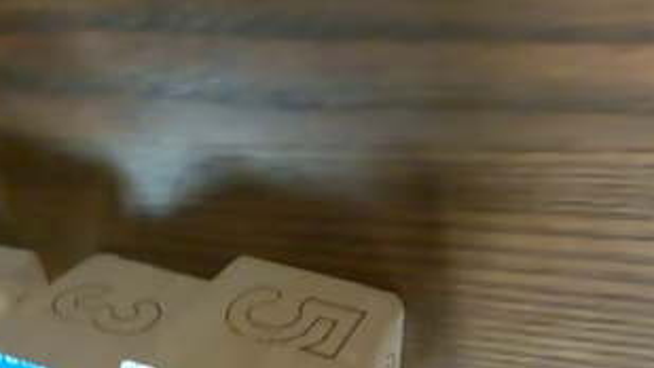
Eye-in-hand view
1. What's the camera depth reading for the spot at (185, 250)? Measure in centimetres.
12.2
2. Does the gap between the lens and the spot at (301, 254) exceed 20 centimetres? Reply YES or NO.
NO.
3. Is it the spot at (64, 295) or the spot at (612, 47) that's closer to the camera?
spot at (612, 47)
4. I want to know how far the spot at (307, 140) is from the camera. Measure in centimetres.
10.4
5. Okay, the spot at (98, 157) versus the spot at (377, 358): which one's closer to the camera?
spot at (377, 358)
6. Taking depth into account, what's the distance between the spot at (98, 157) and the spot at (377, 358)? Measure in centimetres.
6.1
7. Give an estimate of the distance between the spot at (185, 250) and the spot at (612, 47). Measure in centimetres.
7.7
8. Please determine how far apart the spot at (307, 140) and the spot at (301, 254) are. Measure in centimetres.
2.0
